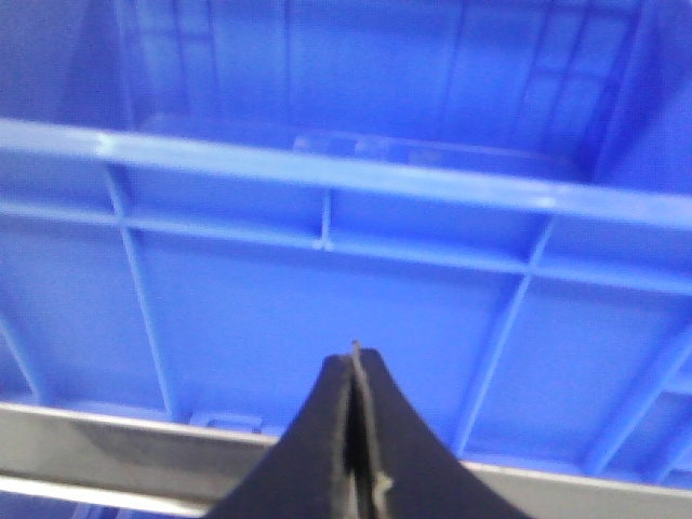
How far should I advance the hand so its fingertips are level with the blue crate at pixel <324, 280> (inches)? 3.1
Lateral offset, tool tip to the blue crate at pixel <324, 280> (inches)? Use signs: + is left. 0.3
